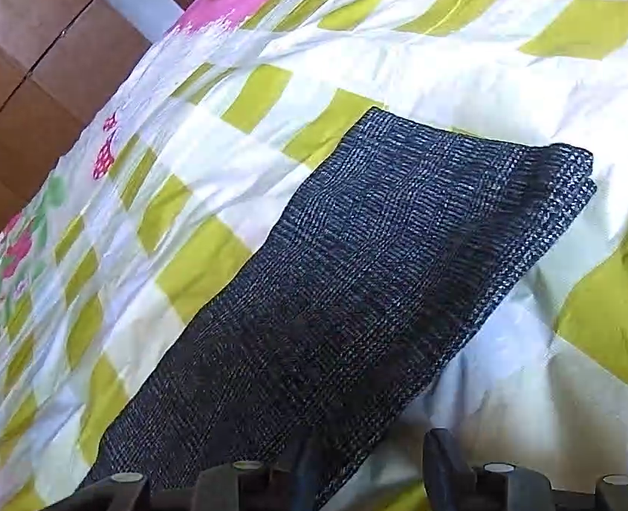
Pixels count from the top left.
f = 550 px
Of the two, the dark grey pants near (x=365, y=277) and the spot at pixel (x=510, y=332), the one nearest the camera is the spot at pixel (x=510, y=332).
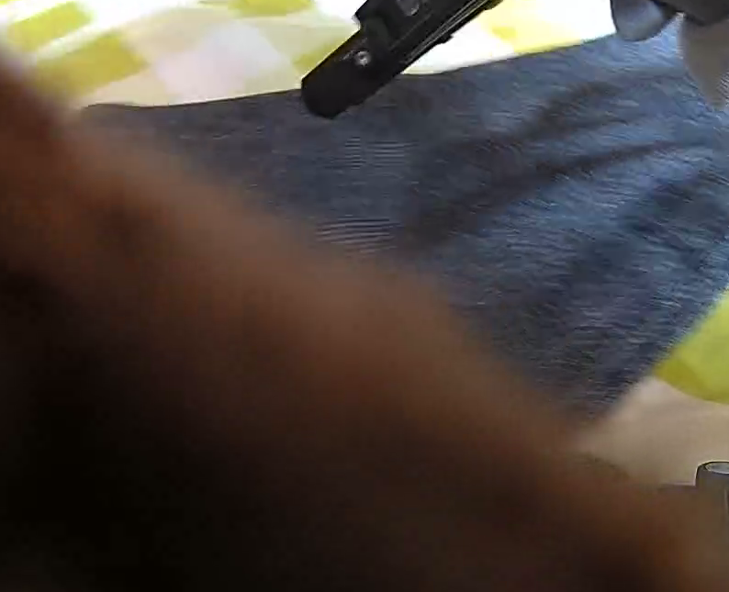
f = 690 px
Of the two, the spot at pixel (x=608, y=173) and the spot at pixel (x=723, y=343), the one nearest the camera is the spot at pixel (x=723, y=343).
